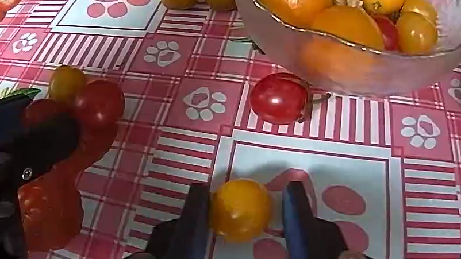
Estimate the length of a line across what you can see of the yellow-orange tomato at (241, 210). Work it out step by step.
Physical size ≈ 2.2 cm
Edges: (241, 178), (241, 242)
Apparent size = 242 - 178 = 64 px
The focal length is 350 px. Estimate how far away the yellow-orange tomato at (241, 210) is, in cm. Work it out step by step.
Depth = focal length × physical size / apparent size = 350 × 2.2 / 64 = 12.0 cm
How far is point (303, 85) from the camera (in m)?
0.137
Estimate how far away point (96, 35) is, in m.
0.186
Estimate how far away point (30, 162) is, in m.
0.110
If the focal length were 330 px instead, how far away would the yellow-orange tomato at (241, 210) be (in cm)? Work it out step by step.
Depth = focal length × physical size / apparent size = 330 × 2.2 / 64 = 11.3 cm
